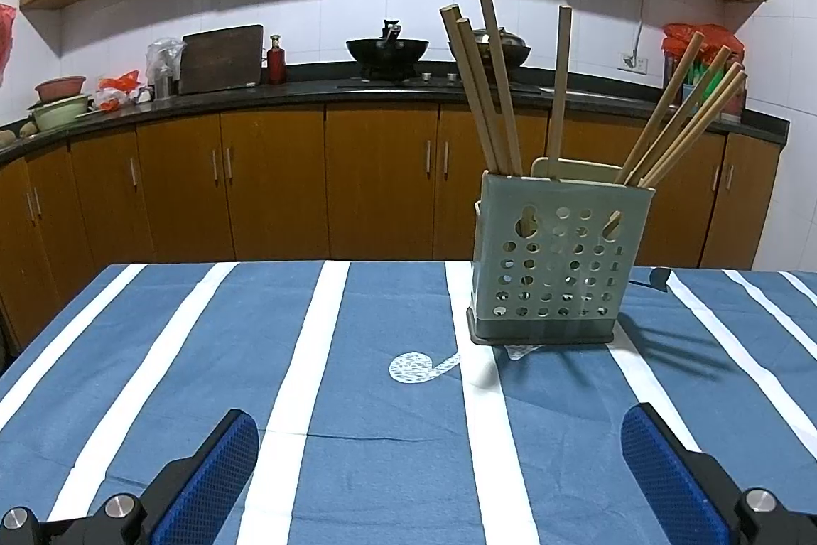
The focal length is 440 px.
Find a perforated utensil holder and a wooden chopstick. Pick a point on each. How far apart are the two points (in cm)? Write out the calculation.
Perforated utensil holder: pixel (554, 248), depth ~ 32.4 cm
Wooden chopstick: pixel (495, 55), depth ~ 23.1 cm
Gap across the image ~ 11.9 cm
Depth gap = 32.4 - 23.1 = 9.3 cm
Total distance = sqrt(gap across the image**2 + depth gap**2) = sqrt(11.9**2 + 9.3**2) = 15.1 cm
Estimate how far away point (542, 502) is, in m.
0.223
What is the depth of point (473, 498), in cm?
22.5
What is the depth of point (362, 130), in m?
1.373
